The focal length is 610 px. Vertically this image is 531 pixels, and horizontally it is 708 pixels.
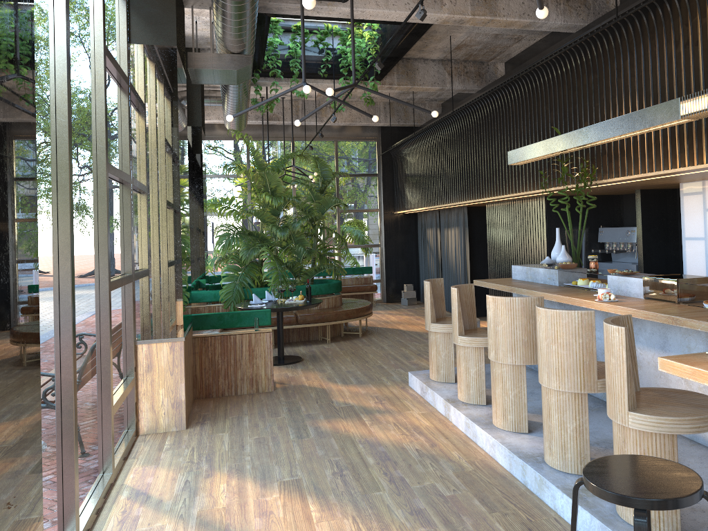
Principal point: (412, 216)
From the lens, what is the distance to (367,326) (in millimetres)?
10193

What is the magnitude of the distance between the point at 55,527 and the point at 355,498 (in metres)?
1.59

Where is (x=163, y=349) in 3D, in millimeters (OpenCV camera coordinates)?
(-2095, 1121, 5168)

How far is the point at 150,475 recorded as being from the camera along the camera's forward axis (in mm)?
4217

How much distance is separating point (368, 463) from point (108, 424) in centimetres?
177

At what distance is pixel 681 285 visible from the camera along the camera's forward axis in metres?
4.20

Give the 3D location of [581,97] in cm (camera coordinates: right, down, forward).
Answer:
(179, -126, 651)

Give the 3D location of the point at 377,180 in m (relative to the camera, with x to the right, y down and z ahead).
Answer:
(-0.82, -0.84, 14.19)

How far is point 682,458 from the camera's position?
3809 millimetres

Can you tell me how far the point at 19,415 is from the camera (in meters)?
1.30

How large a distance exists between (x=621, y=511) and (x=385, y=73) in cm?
749

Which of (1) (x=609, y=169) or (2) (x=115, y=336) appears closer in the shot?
(2) (x=115, y=336)

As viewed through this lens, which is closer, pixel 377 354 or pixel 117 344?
pixel 117 344

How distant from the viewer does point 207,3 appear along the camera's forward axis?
6161 mm

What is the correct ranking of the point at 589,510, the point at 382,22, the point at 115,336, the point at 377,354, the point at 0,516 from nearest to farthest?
the point at 0,516
the point at 589,510
the point at 115,336
the point at 382,22
the point at 377,354

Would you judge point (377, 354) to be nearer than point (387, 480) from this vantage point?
No

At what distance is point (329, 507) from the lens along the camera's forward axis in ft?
11.9

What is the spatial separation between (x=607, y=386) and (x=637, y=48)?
3556mm

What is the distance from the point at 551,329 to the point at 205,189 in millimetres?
7458

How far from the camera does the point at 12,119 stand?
1.31 metres

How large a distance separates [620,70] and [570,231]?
5.31ft

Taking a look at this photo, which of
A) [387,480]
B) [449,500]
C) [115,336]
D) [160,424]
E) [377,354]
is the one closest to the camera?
[449,500]

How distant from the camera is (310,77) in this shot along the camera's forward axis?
31.2 ft
